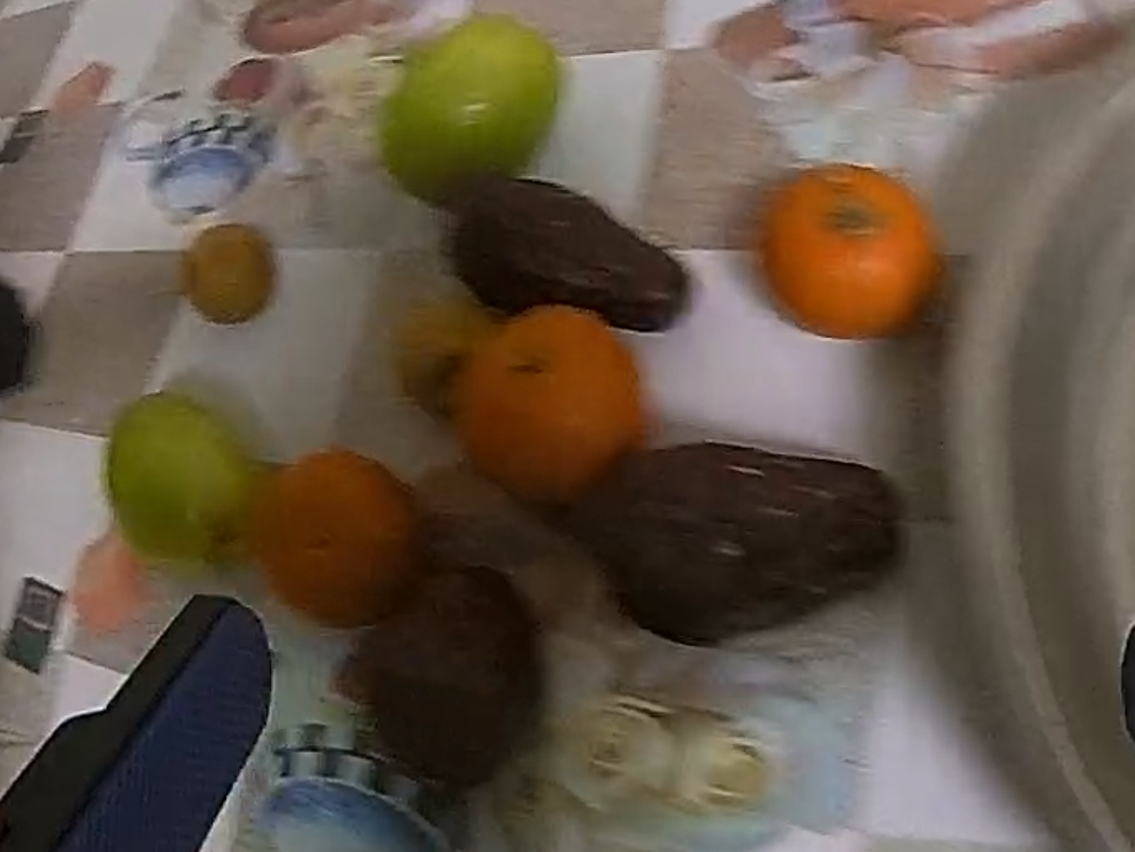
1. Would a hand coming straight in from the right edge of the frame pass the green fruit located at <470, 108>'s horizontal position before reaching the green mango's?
yes
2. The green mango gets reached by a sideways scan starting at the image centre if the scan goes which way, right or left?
left
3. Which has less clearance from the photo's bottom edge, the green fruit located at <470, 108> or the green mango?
the green mango
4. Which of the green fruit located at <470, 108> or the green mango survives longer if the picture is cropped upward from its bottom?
the green fruit
